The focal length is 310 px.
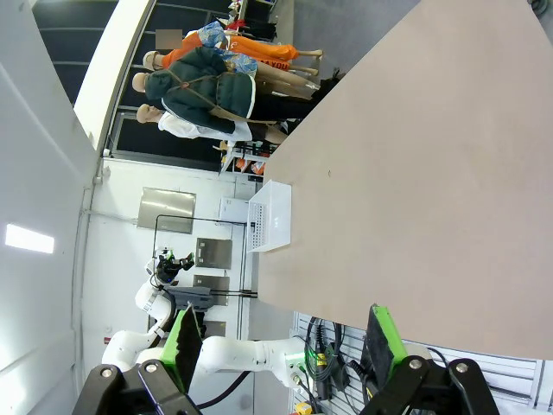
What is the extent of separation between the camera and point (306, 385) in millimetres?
957

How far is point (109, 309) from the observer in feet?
12.37

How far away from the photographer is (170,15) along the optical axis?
4.58m

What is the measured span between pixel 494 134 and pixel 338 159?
1.414ft

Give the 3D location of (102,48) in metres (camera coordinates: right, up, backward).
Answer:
(-2.615, 2.561, -3.709)

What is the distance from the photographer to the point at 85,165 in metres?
3.51

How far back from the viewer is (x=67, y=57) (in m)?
3.45

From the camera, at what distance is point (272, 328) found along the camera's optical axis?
3.49 meters

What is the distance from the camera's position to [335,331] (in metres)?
0.89

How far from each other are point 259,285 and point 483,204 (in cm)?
99.4

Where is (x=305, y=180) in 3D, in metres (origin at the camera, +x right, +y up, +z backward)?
(0.085, 0.116, -0.920)

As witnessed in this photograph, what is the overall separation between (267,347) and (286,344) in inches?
2.97

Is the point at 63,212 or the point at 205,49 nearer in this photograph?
the point at 205,49

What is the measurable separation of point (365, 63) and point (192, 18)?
5507 mm

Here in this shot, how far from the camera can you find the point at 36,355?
2238mm

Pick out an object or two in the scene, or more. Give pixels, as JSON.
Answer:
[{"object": "basket", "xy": [270, 217]}]

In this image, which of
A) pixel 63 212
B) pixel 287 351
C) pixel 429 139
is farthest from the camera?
pixel 63 212

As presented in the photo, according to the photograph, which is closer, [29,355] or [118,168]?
[29,355]
